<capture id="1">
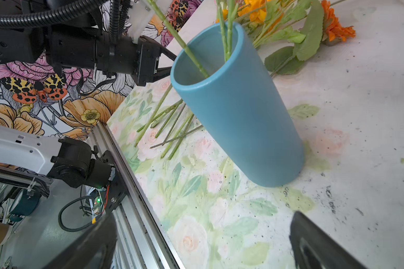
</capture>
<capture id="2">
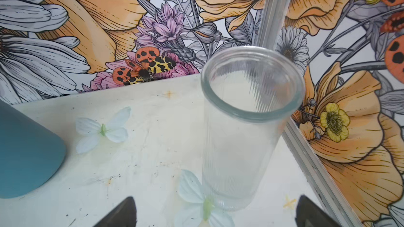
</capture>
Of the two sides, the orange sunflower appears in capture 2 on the right.
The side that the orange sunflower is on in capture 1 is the right.
